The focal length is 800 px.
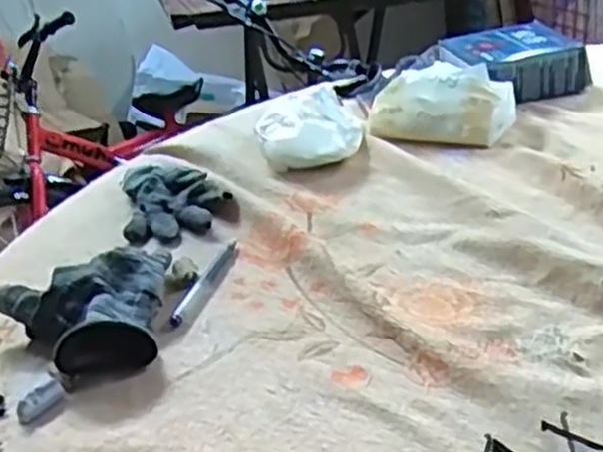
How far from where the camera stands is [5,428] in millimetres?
508

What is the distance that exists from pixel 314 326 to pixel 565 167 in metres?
0.312

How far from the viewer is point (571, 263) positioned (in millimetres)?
567

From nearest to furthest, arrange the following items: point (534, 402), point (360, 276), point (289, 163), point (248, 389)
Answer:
1. point (534, 402)
2. point (248, 389)
3. point (360, 276)
4. point (289, 163)

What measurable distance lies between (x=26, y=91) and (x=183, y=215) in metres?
1.846

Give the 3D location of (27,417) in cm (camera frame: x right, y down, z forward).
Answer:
(-17.1, 12.0, 50.7)

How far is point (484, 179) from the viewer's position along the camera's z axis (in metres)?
0.764

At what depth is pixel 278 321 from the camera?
57.9 centimetres

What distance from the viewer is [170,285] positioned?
2.046 feet

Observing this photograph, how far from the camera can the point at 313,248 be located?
2.103 ft

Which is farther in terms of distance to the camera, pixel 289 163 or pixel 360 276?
pixel 289 163

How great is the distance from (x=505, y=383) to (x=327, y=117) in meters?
0.428

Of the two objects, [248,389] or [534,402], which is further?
[248,389]

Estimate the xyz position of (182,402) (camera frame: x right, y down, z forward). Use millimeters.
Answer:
(-75, 112, 507)

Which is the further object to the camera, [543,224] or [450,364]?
[543,224]

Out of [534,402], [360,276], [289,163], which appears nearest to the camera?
[534,402]

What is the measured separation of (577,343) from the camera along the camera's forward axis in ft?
1.655

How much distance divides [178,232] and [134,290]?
0.146 meters

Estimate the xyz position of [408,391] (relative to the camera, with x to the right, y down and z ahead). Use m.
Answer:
(0.065, 0.102, 0.485)

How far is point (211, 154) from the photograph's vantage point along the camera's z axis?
2.864ft

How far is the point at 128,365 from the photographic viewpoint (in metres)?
0.542

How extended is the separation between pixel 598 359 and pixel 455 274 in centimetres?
14.4

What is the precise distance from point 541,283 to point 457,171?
22.4cm
